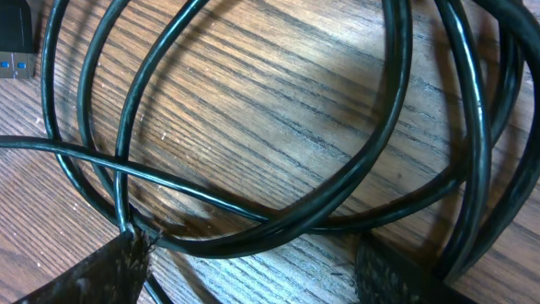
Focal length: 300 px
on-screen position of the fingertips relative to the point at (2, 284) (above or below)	above
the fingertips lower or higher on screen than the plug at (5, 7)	lower
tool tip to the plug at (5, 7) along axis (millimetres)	69
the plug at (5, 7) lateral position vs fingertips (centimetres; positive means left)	11.1
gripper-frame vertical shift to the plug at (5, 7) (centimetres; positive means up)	6.9
